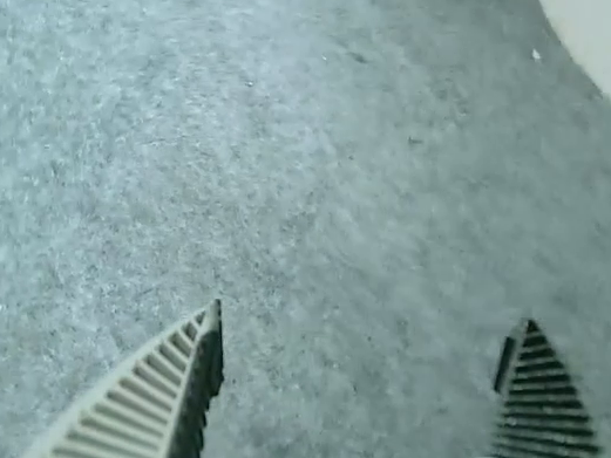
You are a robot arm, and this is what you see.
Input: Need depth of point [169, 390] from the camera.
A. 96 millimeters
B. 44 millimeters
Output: A
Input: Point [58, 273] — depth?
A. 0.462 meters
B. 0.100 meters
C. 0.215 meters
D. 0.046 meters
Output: C
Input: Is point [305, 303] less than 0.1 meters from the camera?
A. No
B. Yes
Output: A
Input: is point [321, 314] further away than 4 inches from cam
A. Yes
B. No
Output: A
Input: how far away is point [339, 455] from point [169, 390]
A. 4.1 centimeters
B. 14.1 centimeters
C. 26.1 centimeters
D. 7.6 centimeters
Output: B
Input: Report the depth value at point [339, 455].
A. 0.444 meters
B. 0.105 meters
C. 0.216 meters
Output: C
